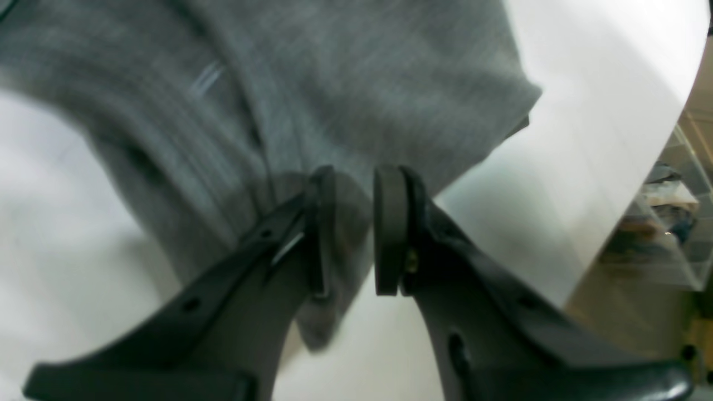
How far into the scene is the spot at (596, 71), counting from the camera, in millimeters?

approx. 229 millimeters

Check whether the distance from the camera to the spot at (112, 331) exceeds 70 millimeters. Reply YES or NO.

YES

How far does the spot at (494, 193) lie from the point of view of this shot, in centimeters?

approx. 19.9 centimeters

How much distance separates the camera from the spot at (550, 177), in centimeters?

approx. 21.2 centimeters

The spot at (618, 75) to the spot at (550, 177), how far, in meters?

approx. 0.110 meters

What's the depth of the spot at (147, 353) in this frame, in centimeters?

approx. 5.0 centimeters

